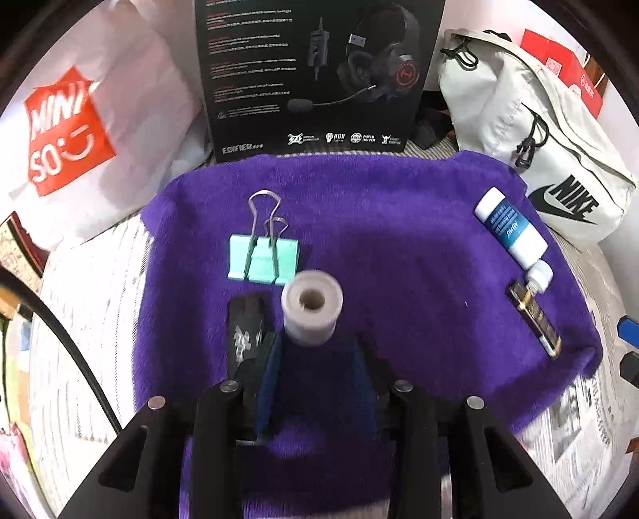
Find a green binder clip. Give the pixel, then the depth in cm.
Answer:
[263, 260], 14.2 cm

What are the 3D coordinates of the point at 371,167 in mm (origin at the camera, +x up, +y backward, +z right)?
(85, -174, 44)

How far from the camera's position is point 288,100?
0.174 metres

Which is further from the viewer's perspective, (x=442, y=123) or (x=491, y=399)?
(x=442, y=123)

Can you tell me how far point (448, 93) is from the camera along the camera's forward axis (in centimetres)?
20.4

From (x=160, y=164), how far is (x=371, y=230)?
7.25 inches

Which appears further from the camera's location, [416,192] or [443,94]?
[443,94]

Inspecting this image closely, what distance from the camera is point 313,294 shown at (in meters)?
0.117

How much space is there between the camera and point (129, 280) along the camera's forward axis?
14.9 cm

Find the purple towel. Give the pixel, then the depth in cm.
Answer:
(399, 248), 16.8 cm

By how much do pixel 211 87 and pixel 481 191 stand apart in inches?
10.43

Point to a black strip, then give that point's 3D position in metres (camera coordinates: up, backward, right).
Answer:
(245, 319), at (-0.023, -0.125, -0.037)

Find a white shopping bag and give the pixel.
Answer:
(80, 132)

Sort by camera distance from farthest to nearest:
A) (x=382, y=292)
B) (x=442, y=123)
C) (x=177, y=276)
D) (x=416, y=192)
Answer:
1. (x=442, y=123)
2. (x=416, y=192)
3. (x=382, y=292)
4. (x=177, y=276)

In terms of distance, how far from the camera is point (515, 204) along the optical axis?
186 mm

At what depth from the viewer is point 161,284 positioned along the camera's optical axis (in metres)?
0.115

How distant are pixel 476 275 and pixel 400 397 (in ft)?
0.458

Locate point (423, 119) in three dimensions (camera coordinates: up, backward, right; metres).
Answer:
(0.215, -0.261, 0.147)

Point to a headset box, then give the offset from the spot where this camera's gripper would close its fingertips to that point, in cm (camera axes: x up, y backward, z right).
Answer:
(319, 72), offset (20.8, -2.3, 0.4)

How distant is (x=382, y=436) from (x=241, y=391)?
50mm

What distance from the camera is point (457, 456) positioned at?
0.051m

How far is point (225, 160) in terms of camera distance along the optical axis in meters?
0.213

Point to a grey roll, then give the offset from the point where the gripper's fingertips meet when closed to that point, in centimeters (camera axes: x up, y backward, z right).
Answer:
(312,307), offset (2.0, 1.1, -0.1)
